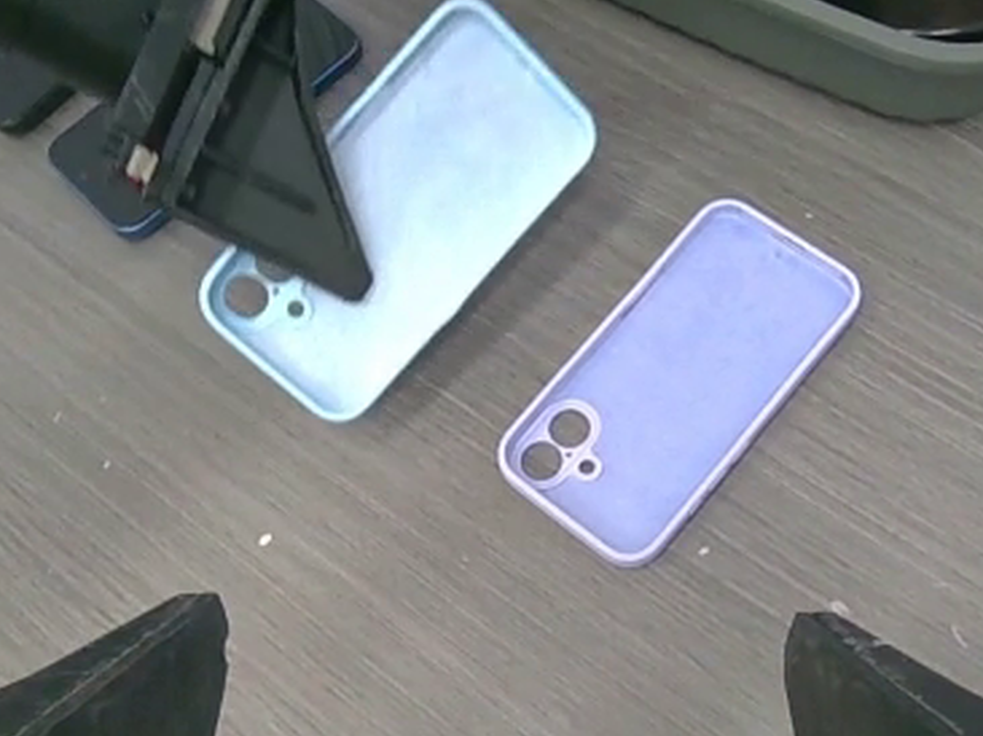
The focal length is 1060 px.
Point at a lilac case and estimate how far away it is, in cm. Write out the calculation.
Location: (739, 310)
Opposite edges: (608, 318), (753, 439)
Size in the image = sqrt((753 - 608)^2 + (439 - 318)^2) = 189 px
Physical size ≈ 7.8 cm
Distance = focal length * physical size / size in the image = 1060 * 7.8 / 189 = 43.7 cm
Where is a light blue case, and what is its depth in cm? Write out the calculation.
Location: (465, 141)
Opposite edges: (265, 370), (536, 57)
Size in the image = sqrt((536 - 265)^2 + (370 - 57)^2) = 414 px
Physical size ≈ 15.6 cm
Distance = focal length * physical size / size in the image = 1060 * 15.6 / 414 = 39.9 cm
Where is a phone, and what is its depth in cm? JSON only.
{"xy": [329, 41], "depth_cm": 49.3}
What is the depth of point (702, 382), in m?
0.415
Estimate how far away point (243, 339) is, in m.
0.402
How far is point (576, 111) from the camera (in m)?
0.391
